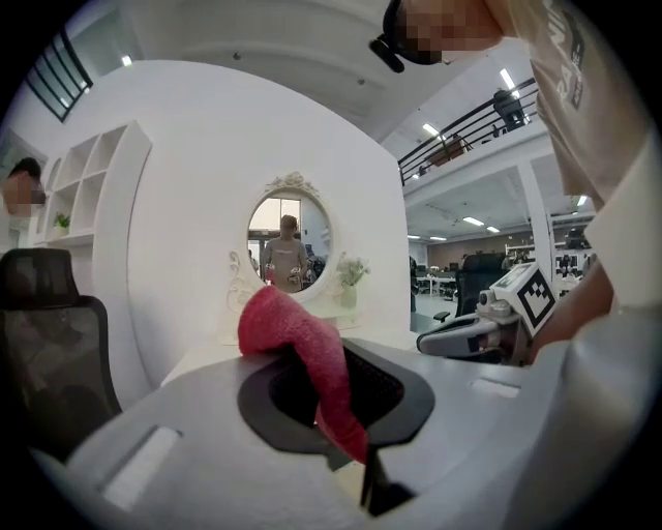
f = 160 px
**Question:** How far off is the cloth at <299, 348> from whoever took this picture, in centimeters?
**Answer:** Approximately 7.0 cm.

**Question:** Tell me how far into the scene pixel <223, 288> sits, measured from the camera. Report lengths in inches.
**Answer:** The depth is 27.8 in.

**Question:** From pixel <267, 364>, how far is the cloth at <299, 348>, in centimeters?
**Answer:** They're about 1.7 cm apart.

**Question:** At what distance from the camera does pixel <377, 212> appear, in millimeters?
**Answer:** 1116 mm from the camera.

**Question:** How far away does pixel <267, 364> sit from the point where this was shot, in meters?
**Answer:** Somewhere near 0.061 m.

